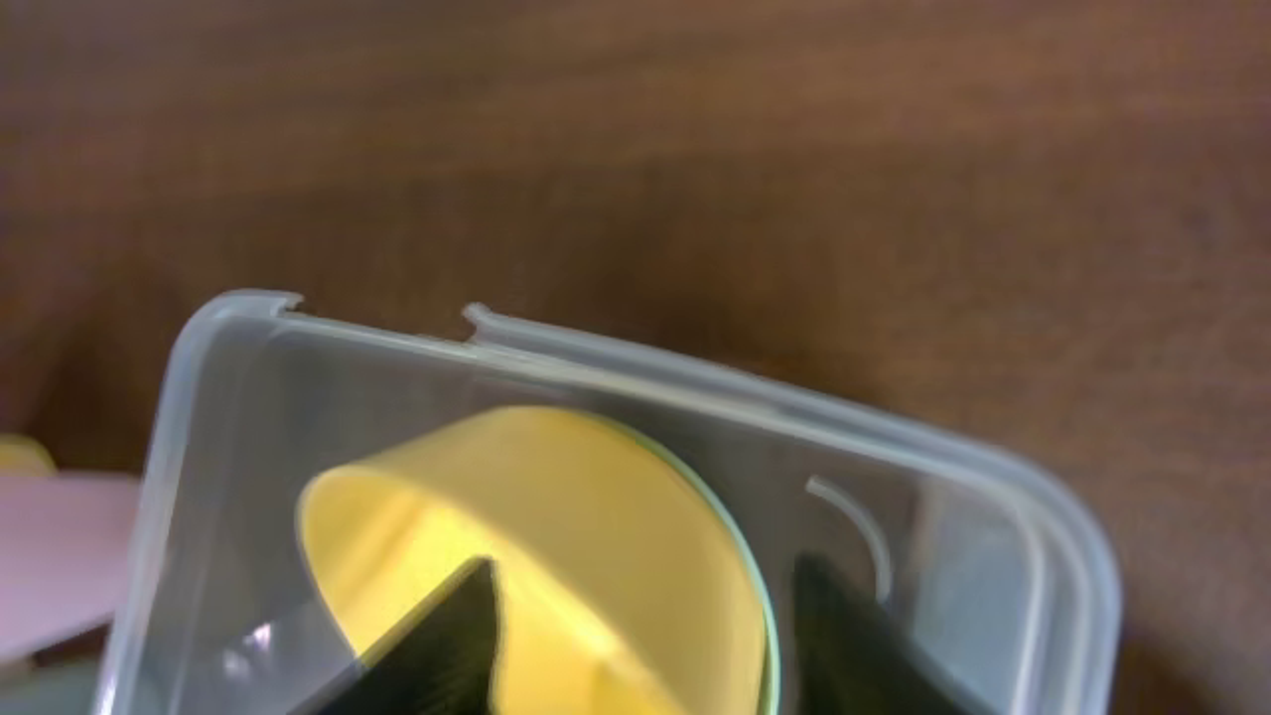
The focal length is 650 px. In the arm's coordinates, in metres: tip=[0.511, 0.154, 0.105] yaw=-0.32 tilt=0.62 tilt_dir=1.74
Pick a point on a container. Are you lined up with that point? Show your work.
Container: at (956, 533)
Going straight down, the gripper lands at: (745, 505)
Gap right in the picture ≈ 0.059 m
Gap up in the picture ≈ -0.005 m
Picture right, in the arm's axes = (cos(yaw), sin(yaw)) = (cos(-0.32), sin(-0.32)) = (0.949, -0.315)
Picture up, in the arm's axes = (-sin(yaw), cos(yaw)) = (0.315, 0.949)
Move = gap right × picture right + gap up × picture up = 0.059 × (0.949, -0.315) + (-0.005) × (0.315, 0.949) = (0.054, -0.023) m
Target = tip + move = (0.511, 0.154) + (0.054, -0.023) = (0.565, 0.131) m
Distance to move = √(0.054² + (-0.023)²) = 0.059 m
Lined up (within 0.02 m)? 0.059 ≥ 0.02, so no
